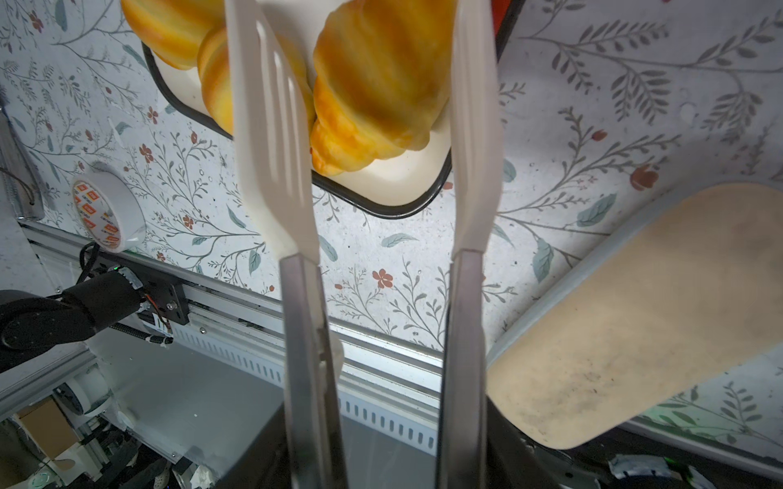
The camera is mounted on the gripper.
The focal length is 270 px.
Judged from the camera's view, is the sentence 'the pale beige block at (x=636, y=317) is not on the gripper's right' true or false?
false
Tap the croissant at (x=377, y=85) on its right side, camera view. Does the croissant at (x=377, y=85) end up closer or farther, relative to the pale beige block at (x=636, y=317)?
farther
